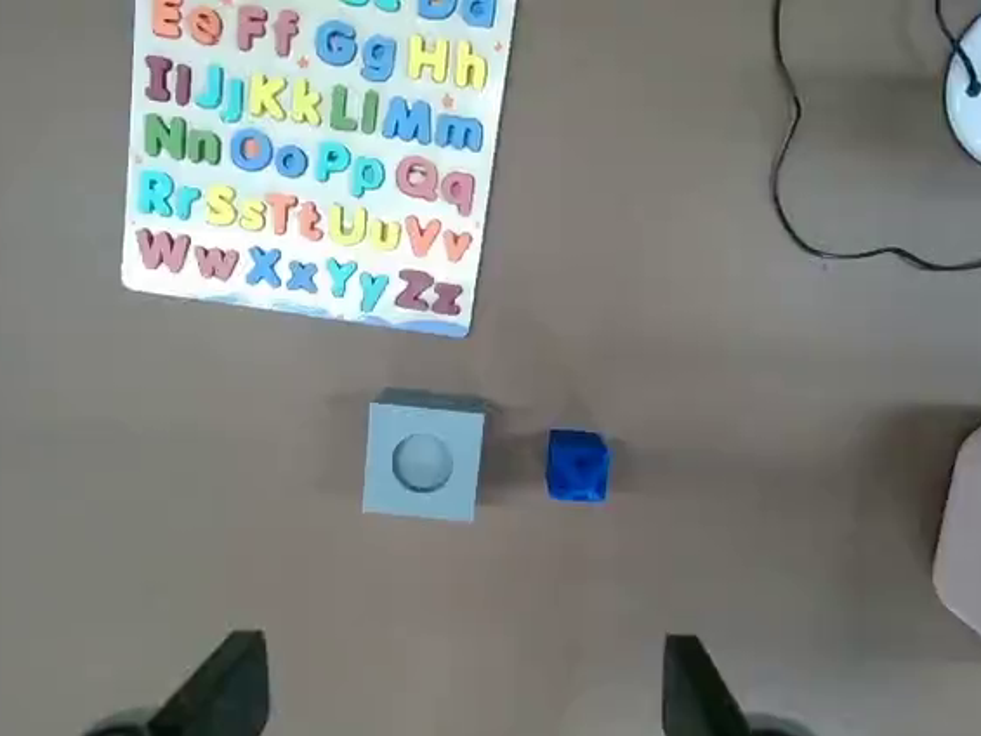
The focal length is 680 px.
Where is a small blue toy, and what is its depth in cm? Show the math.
Location: (580, 455)
Edges: (547, 464), (607, 468)
Size in pixels = √((607 − 547)² + (468 − 464)²) = 60 px
Actual size ≈ 4.9 cm
Distance = focal length × actual size / size in pixels = 680 × 4.9 / 60 = 55.5 cm
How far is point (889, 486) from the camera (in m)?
0.633
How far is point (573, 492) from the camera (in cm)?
54.1
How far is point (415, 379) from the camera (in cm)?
60.1
